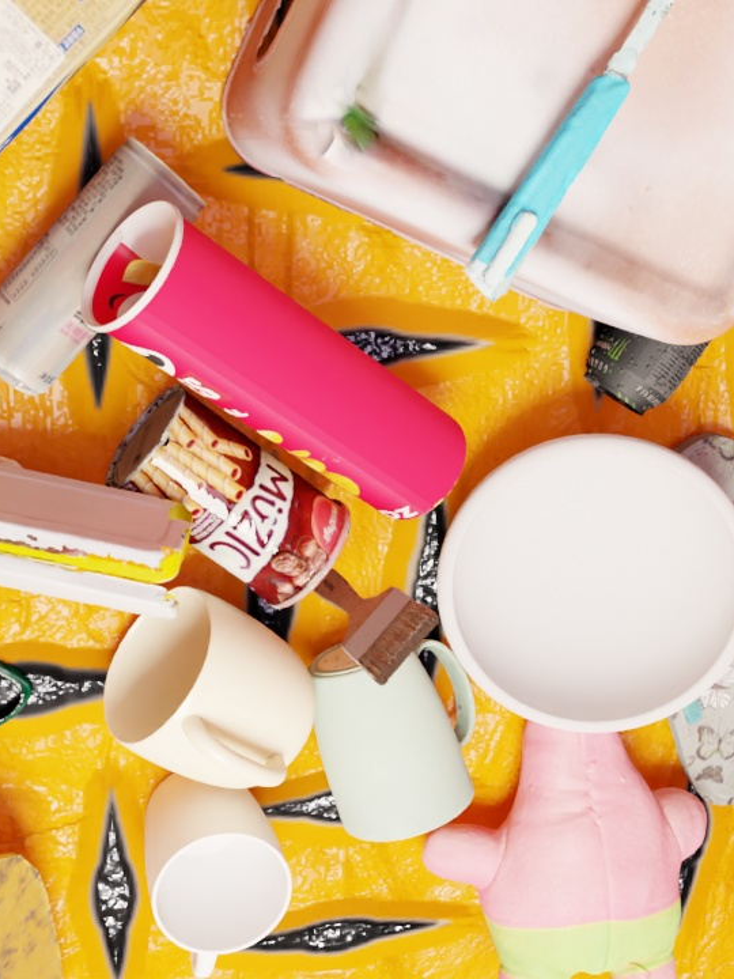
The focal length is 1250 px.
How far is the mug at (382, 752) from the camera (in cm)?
75.6
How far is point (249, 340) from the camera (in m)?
0.61
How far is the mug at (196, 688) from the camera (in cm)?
70.3
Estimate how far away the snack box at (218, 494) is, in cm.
68.9
